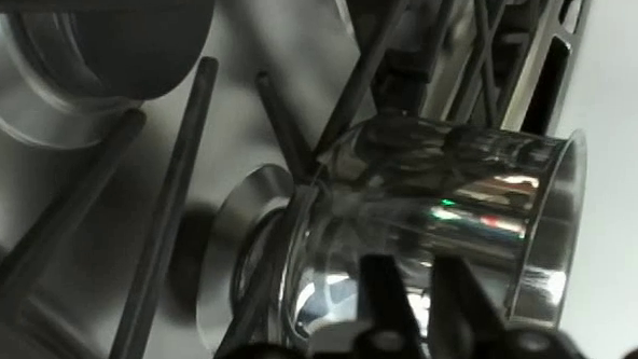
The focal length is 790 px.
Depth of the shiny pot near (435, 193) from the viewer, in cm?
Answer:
37.9 centimetres
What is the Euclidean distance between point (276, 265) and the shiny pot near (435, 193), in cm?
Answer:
8.5 centimetres
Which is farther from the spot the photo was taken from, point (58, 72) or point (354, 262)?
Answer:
point (354, 262)
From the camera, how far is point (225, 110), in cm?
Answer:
41.9 centimetres
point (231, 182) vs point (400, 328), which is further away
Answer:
point (231, 182)
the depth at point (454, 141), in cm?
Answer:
40.6 centimetres
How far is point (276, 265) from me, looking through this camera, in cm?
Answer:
35.1 centimetres
